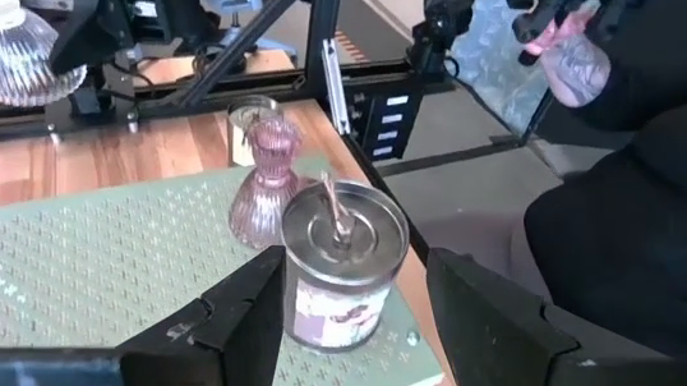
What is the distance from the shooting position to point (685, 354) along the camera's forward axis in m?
0.535

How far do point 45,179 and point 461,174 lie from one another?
1799 mm

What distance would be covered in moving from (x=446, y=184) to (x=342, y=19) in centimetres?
151.5

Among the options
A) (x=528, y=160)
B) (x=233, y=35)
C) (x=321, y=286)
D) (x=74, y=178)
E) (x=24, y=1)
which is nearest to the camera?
(x=321, y=286)

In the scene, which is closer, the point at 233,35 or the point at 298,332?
the point at 298,332

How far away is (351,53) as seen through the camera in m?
2.542

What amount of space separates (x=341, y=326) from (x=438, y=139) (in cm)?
206.3

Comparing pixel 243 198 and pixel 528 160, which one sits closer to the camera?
pixel 243 198

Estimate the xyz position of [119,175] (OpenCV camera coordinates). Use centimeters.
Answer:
(-31.1, -2.4, 55.7)

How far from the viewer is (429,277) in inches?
4.25

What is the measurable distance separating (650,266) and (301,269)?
1.779 feet

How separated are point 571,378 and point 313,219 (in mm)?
207

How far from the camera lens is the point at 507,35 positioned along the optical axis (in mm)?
2306

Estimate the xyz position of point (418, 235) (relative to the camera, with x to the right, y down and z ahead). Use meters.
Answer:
(0.100, 0.058, 0.564)

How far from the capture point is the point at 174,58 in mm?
768

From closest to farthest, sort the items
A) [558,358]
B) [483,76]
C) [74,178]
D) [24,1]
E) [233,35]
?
[558,358] < [24,1] < [74,178] < [233,35] < [483,76]

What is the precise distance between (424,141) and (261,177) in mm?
1952

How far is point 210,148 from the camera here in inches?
24.62

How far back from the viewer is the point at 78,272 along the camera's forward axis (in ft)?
0.955

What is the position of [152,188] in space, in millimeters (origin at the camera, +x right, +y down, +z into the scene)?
(-168, -4, 354)

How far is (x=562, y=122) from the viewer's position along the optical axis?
221.3cm

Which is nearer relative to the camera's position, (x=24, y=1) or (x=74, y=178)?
(x=24, y=1)

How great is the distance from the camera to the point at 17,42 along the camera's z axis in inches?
10.99
